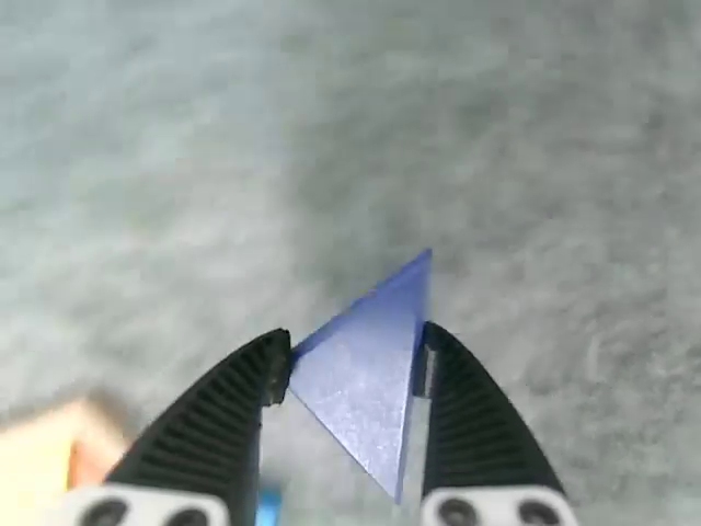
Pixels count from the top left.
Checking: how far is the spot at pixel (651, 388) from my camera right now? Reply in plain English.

The distance from the camera to the spot at pixel (651, 388) is 15.4 centimetres.

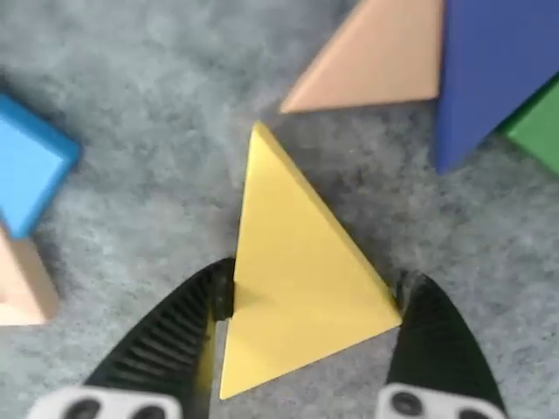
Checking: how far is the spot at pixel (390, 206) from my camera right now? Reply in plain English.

The distance from the camera to the spot at pixel (390, 206) is 11.7 centimetres.

